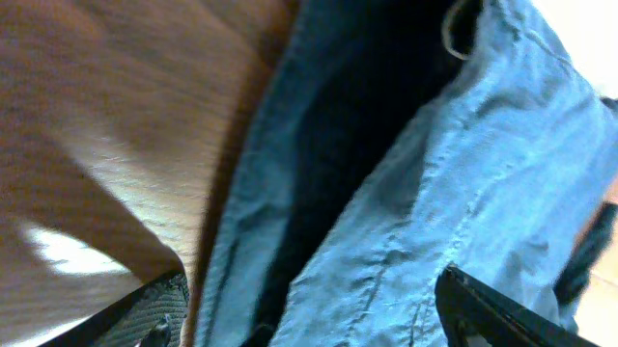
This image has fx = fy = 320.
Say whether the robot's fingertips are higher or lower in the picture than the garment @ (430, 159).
In the picture, the robot's fingertips appear lower than the garment @ (430, 159).

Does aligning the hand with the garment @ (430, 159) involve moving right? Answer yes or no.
yes

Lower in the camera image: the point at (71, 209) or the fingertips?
In the camera image, the fingertips appear lower than the point at (71, 209).

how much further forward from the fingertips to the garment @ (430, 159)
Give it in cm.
Looking down the gripper's axis, the fingertips are behind the garment @ (430, 159) by 6.1 cm.

